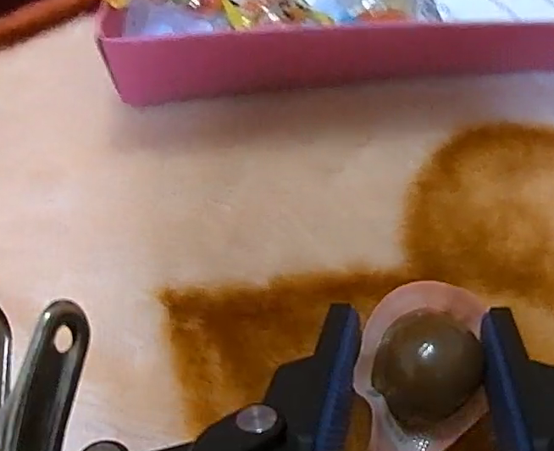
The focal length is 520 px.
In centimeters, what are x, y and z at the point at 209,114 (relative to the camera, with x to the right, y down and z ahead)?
(-2.4, -3.8, 17.8)

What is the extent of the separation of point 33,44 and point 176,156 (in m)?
0.10

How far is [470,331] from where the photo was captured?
0.11 meters

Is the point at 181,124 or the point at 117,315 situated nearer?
the point at 117,315

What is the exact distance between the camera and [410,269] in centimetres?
14.5

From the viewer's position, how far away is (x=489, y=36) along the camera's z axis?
0.15 metres

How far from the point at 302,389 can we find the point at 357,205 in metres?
0.07

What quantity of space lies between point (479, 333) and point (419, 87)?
0.10 meters

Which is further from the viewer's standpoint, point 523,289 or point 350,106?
point 350,106

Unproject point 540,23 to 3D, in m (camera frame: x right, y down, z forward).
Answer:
(0.082, -0.066, 0.142)

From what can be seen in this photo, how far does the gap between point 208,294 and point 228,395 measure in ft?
0.10

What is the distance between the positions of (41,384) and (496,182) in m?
0.14

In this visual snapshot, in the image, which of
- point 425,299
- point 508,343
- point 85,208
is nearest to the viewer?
point 508,343

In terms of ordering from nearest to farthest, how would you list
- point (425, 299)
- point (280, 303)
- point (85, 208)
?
1. point (425, 299)
2. point (280, 303)
3. point (85, 208)

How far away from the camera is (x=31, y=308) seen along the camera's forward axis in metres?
0.15

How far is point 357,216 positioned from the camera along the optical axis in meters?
0.15

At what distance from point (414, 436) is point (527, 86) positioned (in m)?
0.13

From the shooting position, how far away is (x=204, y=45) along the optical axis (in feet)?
0.50

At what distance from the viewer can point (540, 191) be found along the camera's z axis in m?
0.15

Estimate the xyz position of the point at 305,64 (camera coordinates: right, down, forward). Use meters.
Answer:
(0.008, -0.052, 0.164)

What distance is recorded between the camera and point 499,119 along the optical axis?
165 mm

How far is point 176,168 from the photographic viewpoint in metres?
0.17

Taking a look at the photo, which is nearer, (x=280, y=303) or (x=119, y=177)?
(x=280, y=303)
